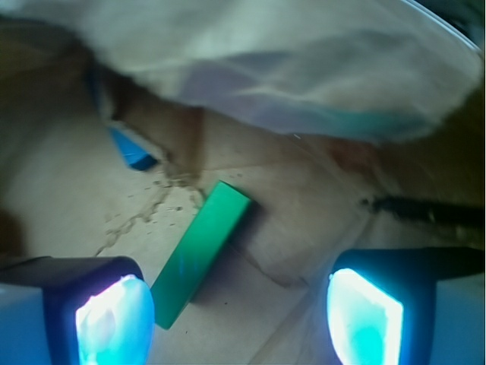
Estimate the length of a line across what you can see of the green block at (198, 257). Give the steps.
True size ≈ 1.5 cm
Opposite edges: (177, 245), (210, 265)
Size in the image = √((210 − 177)² + (265 − 245)²) = 39 px
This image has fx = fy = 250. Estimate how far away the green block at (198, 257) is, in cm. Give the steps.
Depth = focal length × true size / size in the image = 250 × 1.5 / 39 = 9.6 cm
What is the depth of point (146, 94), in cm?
12.5
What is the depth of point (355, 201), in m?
0.118
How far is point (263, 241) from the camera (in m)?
0.120
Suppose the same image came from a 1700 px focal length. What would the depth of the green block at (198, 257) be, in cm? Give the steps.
Depth = focal length × true size / size in the image = 1700 × 1.5 / 39 = 65.4 cm
